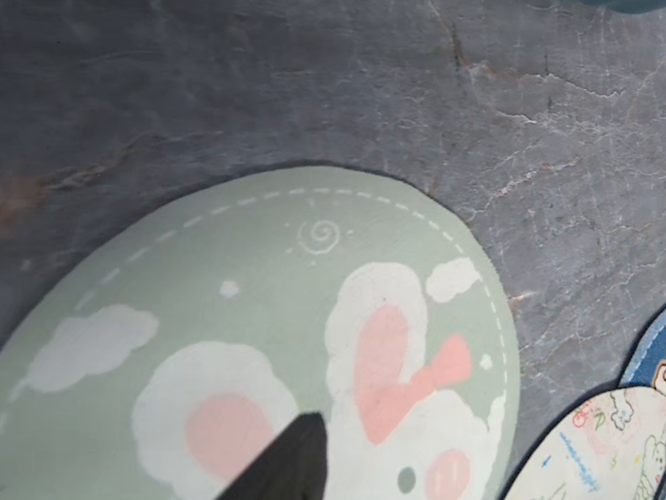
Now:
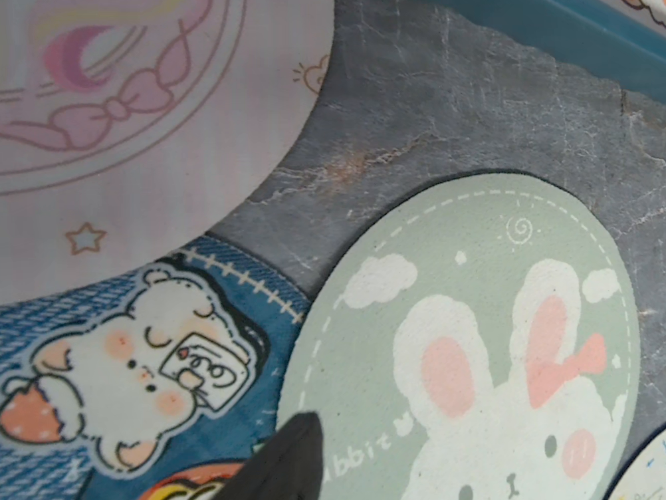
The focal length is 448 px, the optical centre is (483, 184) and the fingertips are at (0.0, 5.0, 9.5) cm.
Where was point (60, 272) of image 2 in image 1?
out of view
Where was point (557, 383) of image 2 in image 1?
[405, 407]
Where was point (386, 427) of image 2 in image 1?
out of view
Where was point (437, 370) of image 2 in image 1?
[214, 436]
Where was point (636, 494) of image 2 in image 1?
[532, 499]
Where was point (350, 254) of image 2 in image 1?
[30, 322]
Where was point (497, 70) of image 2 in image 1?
[254, 35]
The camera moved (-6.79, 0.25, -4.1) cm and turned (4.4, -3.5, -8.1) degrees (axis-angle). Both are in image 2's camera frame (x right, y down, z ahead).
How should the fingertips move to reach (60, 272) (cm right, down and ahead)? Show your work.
Match in image 1: out of view, so can't triangulate
Depth by eye ~ 12.4 cm
Right of the camera ~ -11.8 cm
Down from the camera ~ 2.3 cm
From the fingertips = (right, down, depth) - fingertips = (-11.8, 2.3, 12.4) - (0.0, 5.0, 9.5) = (-11.8, -2.7, 2.9) cm
Between the fingers? no
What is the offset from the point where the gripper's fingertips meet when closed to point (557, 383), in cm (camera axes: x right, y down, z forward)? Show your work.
Match in image 1: (405, 407)
Lens distortion: small
Without the rotation = (405, 407) rotated by (-4.4, 3.5, 8.1) degrees = (396, 437)
Shift in x = 396 - 557 = -161 px
Pixels from centre = 396 - 483 = -87 px
Depth = (focal length * move right - pixels from centre * move ahead) / shift = (448 * (-6.79) - (-87) * (-4.1)) / (-161) = (-3041.92 - 356.7) / (-161) = -3398.62 / (-161) = 21.1 cm
Right of the camera ~ 3.5 cm
Down from the camera ~ 8.8 cm
From the fingertips = (right, down, depth) - fingertips = (3.5, 8.8, 21.1) - (0.0, 5.0, 9.5) = (3.5, 3.8, 11.6) cm
Between the fingers? no
